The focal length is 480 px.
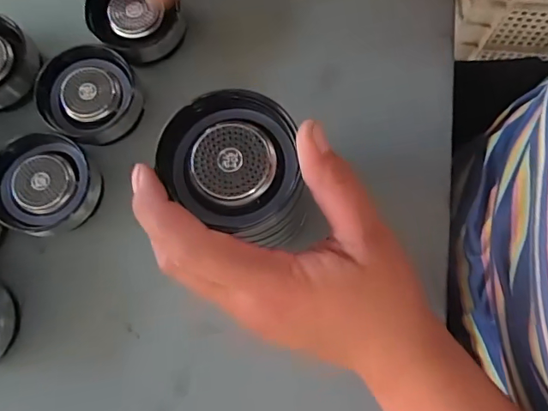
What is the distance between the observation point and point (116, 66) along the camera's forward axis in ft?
1.19

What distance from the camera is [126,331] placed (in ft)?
1.12

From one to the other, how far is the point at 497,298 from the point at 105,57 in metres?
0.32

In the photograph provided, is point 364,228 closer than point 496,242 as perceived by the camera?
Yes

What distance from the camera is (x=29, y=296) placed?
1.174 ft

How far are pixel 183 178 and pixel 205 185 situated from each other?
0.058 ft

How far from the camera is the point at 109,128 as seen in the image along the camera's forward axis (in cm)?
36.0

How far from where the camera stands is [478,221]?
337 mm

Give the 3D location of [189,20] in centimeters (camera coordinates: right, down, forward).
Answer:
(-6.3, -14.1, 37.0)

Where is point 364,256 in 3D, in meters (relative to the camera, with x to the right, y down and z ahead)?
(0.042, 0.023, 0.217)

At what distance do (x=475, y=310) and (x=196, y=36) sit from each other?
0.29 meters

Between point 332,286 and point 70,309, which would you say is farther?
point 70,309

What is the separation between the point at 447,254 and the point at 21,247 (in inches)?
12.08

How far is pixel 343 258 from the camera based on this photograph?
0.720 feet

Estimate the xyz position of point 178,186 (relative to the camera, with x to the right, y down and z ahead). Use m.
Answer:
(-0.046, -0.009, 0.239)

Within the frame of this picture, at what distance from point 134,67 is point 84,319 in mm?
186

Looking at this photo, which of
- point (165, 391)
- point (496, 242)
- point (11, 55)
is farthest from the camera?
point (11, 55)

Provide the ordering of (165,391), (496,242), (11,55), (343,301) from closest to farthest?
(343,301), (496,242), (165,391), (11,55)

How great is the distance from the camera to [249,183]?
22.6 cm

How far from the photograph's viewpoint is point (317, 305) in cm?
21.1

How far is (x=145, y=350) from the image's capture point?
13.31 inches

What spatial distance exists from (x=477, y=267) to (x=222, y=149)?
0.21m

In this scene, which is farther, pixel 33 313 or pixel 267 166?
pixel 33 313
